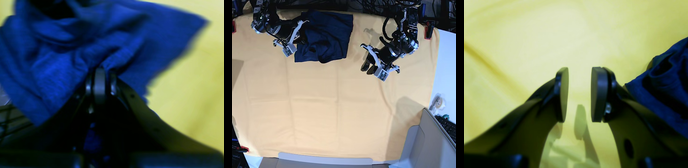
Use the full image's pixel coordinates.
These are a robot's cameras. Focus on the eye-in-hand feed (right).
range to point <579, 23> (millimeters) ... 222
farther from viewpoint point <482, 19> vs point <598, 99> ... point <482, 19>
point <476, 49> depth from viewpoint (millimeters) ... 201
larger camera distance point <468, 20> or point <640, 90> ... point <468, 20>
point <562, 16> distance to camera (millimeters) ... 224
